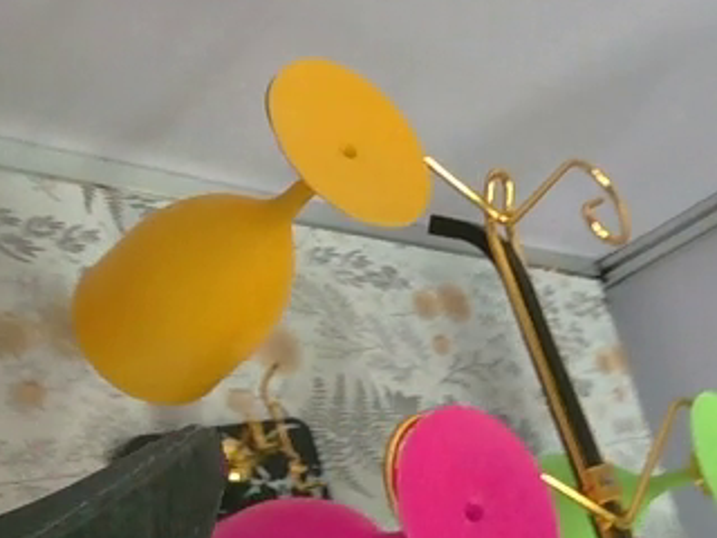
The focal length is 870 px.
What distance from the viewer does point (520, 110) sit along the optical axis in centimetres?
70.6

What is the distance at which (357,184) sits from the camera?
0.338 metres

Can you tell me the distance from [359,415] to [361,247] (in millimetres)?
160

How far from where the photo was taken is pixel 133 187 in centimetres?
65.0

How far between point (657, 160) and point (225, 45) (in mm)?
458

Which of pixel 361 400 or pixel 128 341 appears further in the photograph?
pixel 361 400

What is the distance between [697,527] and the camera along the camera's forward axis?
913 millimetres

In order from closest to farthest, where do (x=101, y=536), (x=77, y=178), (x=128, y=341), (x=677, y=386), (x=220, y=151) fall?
(x=101, y=536)
(x=128, y=341)
(x=77, y=178)
(x=220, y=151)
(x=677, y=386)

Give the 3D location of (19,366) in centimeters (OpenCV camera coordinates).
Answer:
(-19.4, 5.8, 53.6)

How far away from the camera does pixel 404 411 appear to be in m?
0.705

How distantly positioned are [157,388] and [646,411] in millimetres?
733

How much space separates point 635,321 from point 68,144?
2.215 feet

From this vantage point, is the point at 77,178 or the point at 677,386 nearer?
the point at 77,178

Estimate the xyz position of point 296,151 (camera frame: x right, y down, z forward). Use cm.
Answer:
(-2.1, -4.2, 32.5)

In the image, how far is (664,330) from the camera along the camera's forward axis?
0.994 meters

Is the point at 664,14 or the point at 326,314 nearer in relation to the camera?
the point at 664,14

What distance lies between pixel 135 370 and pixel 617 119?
1.654 ft

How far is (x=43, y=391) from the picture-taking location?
0.538 metres

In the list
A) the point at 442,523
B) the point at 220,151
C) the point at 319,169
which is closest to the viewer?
the point at 442,523

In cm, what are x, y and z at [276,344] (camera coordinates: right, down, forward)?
(-5.8, 5.7, 66.1)

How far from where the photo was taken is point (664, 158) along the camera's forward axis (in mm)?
832

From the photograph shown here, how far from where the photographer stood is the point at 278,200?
37.5cm

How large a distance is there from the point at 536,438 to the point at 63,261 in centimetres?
43.7
